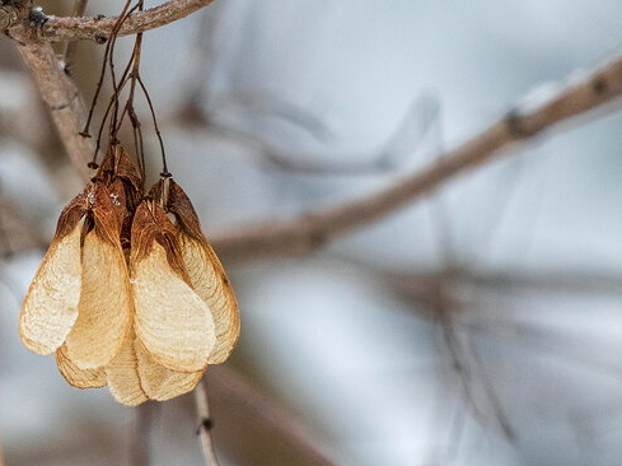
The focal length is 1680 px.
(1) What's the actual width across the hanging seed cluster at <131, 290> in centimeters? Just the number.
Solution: 2.7
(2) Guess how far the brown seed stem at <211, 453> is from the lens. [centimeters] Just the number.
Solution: 22.6
